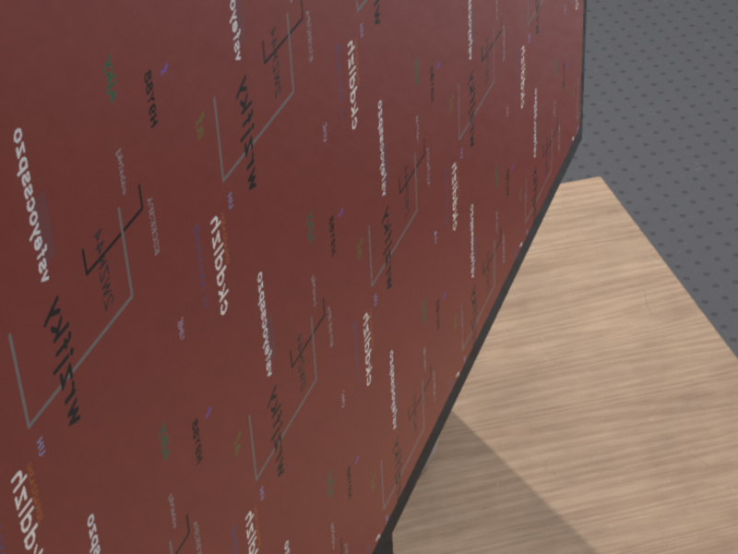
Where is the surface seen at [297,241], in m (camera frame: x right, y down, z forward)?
(-0.020, -0.010, 0.464)

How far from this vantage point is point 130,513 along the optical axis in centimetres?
38.5

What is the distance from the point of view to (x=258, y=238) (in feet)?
1.428

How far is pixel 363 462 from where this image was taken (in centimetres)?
56.0

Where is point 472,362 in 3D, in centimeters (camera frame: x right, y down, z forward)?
(4.3, 3.6, 69.0)

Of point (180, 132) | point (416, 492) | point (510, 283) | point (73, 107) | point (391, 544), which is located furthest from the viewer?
point (416, 492)

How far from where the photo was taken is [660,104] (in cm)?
300.4

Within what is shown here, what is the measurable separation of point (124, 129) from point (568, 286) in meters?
0.664

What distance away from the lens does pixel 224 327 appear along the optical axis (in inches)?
16.63

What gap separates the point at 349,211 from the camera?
0.503 m

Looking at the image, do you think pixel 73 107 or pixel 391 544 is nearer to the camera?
pixel 73 107

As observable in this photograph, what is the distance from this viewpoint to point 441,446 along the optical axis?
87.8 cm

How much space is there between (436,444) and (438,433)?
0.222 metres

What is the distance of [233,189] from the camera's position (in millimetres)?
414

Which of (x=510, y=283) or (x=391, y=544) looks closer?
(x=391, y=544)

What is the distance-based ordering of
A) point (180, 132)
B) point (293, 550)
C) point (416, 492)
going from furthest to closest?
point (416, 492)
point (293, 550)
point (180, 132)

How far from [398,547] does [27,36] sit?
1.787 ft

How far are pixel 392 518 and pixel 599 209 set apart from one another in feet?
1.615

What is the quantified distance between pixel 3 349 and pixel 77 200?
0.037 metres

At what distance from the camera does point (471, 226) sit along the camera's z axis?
650 mm

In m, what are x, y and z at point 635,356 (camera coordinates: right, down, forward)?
(0.150, 0.045, 0.934)

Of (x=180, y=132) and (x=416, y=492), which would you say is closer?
(x=180, y=132)

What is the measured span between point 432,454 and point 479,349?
0.182m
